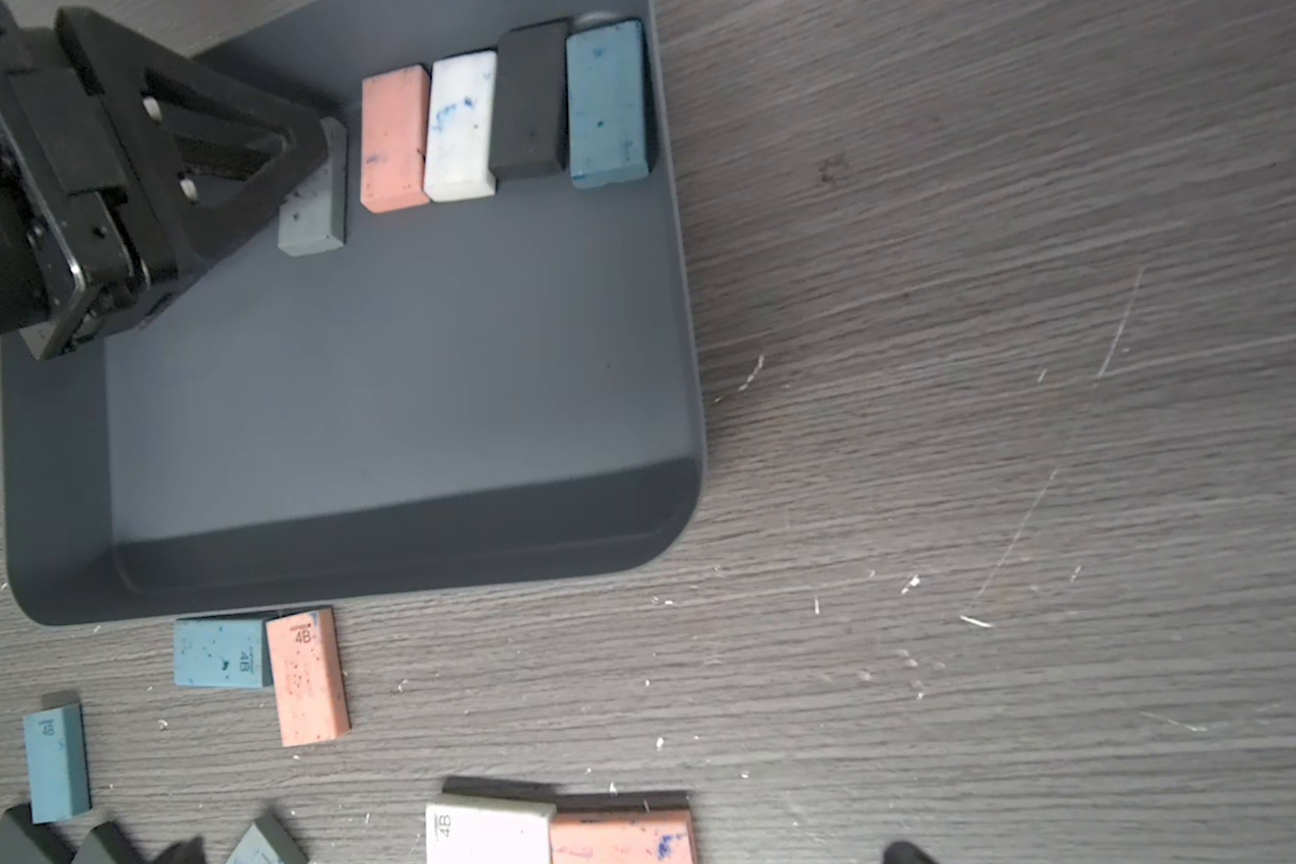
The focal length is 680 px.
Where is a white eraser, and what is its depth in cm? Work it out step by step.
Pixel: (461, 75)
Endpoints: (459, 199), (460, 56)
Apparent size = sqrt((460 - 459)**2 + (199 - 56)**2) = 143 px
True size ~ 4.7 cm
Depth = focal length * true size / apparent size = 680 * 4.7 / 143 = 22.3 cm
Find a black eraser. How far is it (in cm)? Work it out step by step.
Pixel: (530, 79)
Endpoints: (527, 177), (531, 26)
Apparent size = sqrt((531 - 527)**2 + (177 - 26)**2) = 151 px
True size ~ 4.8 cm
Depth = focal length * true size / apparent size = 680 * 4.8 / 151 = 21.6 cm
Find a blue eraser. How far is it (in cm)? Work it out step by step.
Pixel: (604, 54)
Endpoints: (603, 27), (610, 183)
Apparent size = sqrt((610 - 603)**2 + (183 - 27)**2) = 156 px
True size ~ 4.8 cm
Depth = focal length * true size / apparent size = 680 * 4.8 / 156 = 20.9 cm
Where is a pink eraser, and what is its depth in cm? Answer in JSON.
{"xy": [394, 91], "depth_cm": 24.7}
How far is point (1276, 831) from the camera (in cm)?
16.2
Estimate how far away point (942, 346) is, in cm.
19.3
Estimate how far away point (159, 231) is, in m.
0.18
